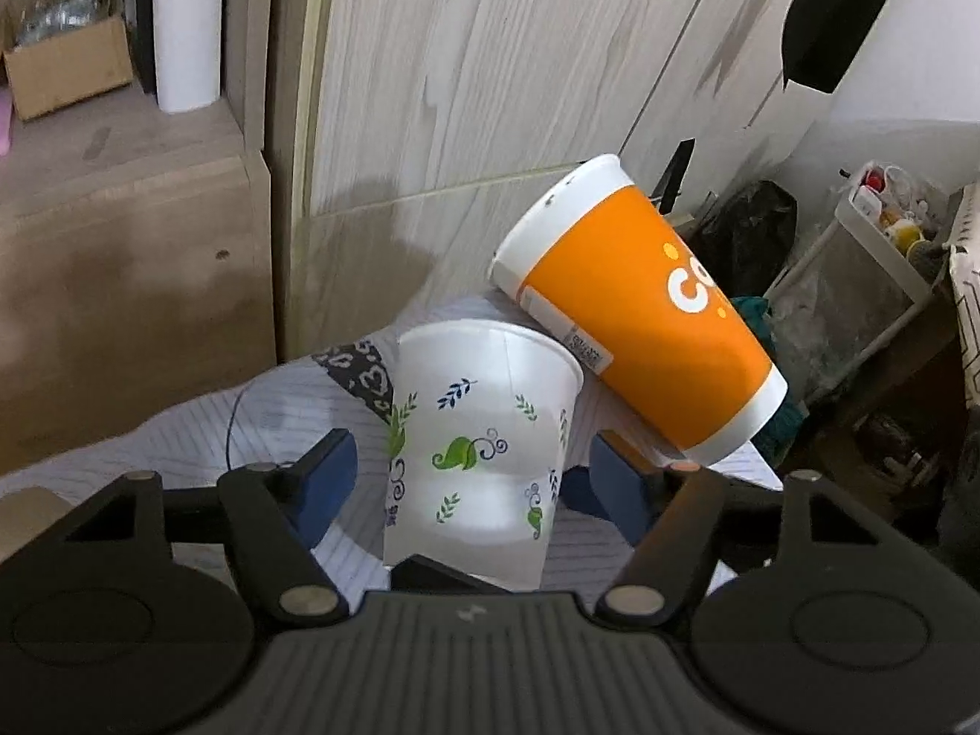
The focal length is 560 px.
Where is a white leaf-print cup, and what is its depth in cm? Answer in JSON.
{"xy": [480, 447], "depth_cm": 15.8}
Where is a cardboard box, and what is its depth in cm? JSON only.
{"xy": [68, 68], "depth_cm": 34.7}
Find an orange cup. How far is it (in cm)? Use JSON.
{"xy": [648, 313], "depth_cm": 21.3}
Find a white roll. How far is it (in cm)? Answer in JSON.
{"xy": [188, 12], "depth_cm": 34.4}
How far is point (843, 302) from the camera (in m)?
0.80
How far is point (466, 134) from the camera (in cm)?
45.8
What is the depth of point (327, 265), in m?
0.50
